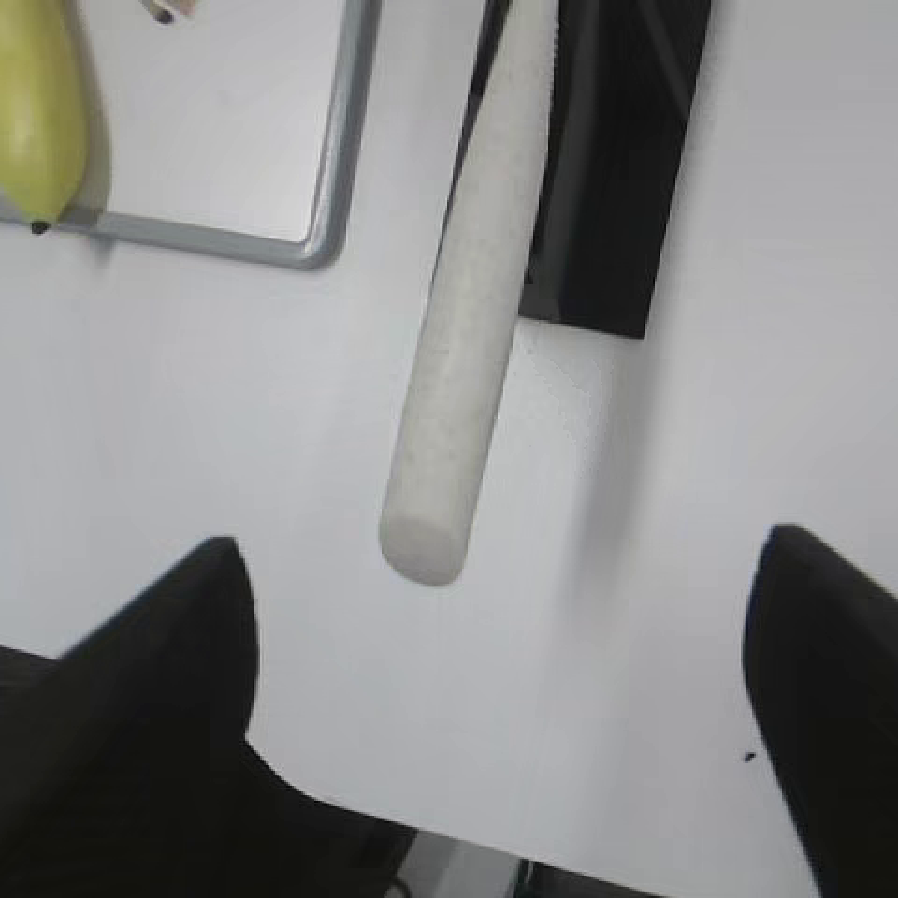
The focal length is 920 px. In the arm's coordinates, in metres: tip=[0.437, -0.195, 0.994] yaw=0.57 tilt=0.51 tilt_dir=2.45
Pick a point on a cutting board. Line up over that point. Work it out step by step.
Cutting board: pixel (229, 111)
Where the gripper would land: (590, 520)
Gap right in the image ≈ -0.128 m
Gap up in the image ≈ 0.147 m
Image right, in the arm's axes = (cos(yaw), sin(yaw)) = (cos(0.57), sin(0.57)) = (0.842, 0.540)
Image up, in the arm's axes = (-sin(yaw), cos(yaw)) = (-0.540, 0.842)
Move = gap right * image right + gap up * image up = -0.128 * (0.842, 0.540) + 0.147 * (-0.540, 0.842) = (-0.187, 0.055) m
Goal = tip + move = (0.437, -0.195) + (-0.187, 0.055) = (0.250, -0.140) m
Length of the move = sqrt((-0.187)^2 + 0.055^2) = 0.195 m
Lined up to begin with (within 0.02 m)? 0.195 >= 0.02, so no
